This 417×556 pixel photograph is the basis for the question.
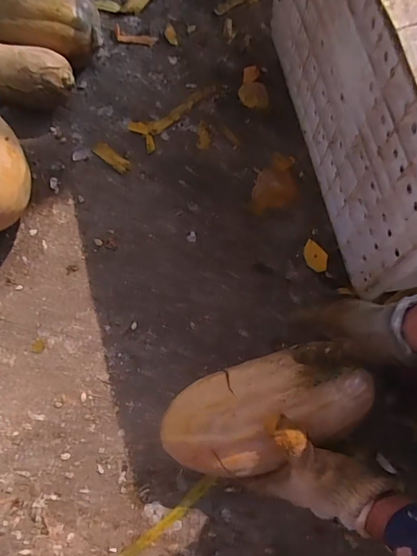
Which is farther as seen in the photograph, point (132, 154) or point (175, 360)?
point (132, 154)

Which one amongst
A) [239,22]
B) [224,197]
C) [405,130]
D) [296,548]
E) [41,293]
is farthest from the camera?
[239,22]

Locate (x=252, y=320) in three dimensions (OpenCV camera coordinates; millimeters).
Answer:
(63, 61, 576)

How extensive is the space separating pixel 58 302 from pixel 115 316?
0.09 metres

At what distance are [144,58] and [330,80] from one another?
0.34 metres

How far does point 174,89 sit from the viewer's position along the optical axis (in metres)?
0.69

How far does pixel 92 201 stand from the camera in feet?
2.05

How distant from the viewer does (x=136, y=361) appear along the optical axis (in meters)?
0.55

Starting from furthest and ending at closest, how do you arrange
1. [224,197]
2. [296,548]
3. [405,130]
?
[224,197]
[296,548]
[405,130]

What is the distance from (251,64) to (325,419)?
0.58 meters

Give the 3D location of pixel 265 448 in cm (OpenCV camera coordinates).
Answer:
(6.2, 18.5, 42.7)

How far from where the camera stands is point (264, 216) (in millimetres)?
639

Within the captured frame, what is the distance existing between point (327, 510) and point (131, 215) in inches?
18.27

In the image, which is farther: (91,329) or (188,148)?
(188,148)

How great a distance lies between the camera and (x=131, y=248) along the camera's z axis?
606mm

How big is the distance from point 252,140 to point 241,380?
0.40 meters

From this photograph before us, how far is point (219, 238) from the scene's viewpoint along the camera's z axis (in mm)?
621

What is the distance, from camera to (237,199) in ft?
2.12

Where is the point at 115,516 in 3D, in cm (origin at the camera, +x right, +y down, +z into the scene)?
(-11.8, 30.2, 48.8)

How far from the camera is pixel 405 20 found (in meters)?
0.29

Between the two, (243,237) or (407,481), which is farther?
(243,237)

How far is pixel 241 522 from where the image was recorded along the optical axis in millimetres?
490

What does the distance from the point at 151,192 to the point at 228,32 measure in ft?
1.07
